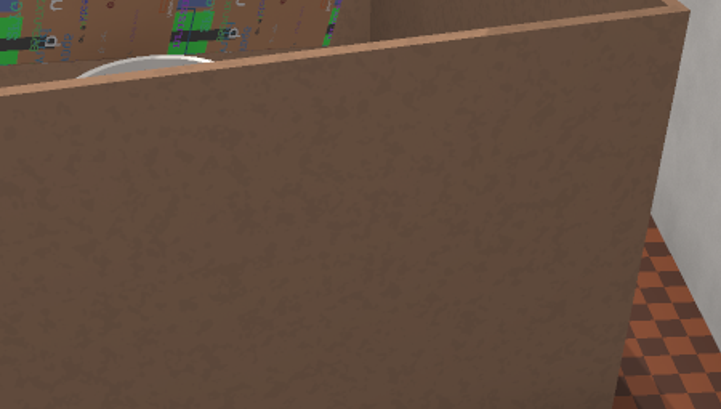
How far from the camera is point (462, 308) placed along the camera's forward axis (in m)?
0.355

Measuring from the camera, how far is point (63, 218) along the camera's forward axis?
11.58 inches

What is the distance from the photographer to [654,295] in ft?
1.571

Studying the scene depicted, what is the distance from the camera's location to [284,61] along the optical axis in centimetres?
28.7

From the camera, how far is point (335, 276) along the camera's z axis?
0.332 m

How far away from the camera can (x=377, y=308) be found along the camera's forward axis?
0.344 m

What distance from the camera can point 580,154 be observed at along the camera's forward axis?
1.093 ft

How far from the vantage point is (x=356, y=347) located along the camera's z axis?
351 millimetres
